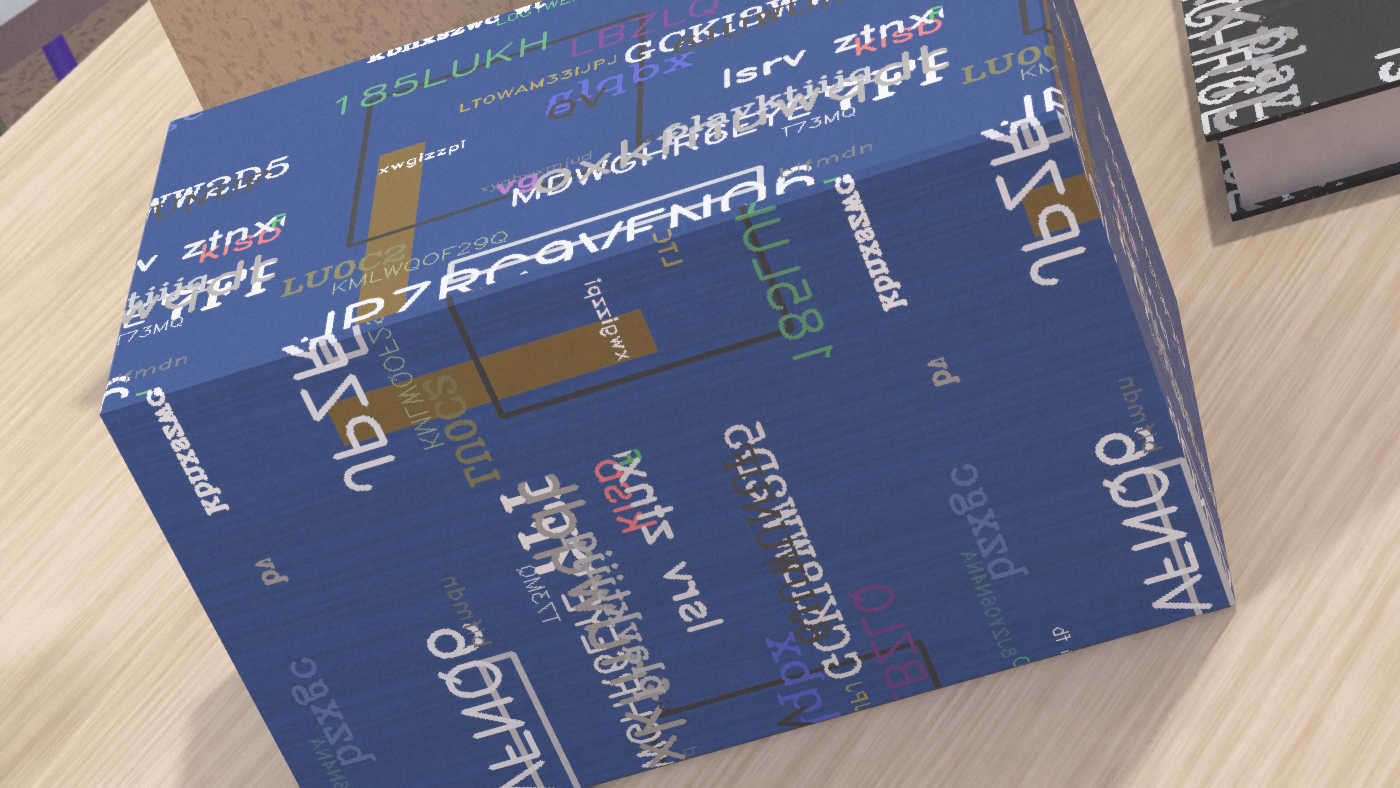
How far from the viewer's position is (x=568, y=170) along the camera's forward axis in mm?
446

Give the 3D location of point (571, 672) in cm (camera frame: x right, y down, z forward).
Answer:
(-1.6, 3.4, 46.0)

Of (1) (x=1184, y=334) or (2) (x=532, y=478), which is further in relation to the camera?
(1) (x=1184, y=334)

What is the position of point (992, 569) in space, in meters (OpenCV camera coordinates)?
(0.035, 0.021, 0.452)

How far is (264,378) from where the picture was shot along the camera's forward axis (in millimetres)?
437

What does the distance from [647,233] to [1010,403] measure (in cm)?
4.7

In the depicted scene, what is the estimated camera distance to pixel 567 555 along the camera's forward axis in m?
0.450

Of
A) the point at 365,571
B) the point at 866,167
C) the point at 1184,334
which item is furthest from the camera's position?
the point at 1184,334

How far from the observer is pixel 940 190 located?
42.3 cm

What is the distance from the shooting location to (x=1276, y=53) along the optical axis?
52.8cm

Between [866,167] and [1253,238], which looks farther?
[1253,238]

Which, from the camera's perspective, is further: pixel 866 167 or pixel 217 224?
pixel 217 224

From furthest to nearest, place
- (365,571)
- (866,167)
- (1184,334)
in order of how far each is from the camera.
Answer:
(1184,334) > (365,571) > (866,167)

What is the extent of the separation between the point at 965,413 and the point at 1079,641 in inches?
1.43

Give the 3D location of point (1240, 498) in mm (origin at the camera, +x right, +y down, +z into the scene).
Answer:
(67, 13, 472)

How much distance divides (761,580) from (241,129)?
3.65 inches

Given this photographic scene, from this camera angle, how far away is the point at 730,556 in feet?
1.478

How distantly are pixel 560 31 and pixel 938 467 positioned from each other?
78mm

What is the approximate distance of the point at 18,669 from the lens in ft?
1.772

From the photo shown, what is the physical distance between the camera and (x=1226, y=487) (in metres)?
0.475

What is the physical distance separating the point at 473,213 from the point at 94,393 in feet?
0.555

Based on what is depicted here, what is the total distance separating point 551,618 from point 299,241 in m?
0.054

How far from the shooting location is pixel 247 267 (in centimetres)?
45.4
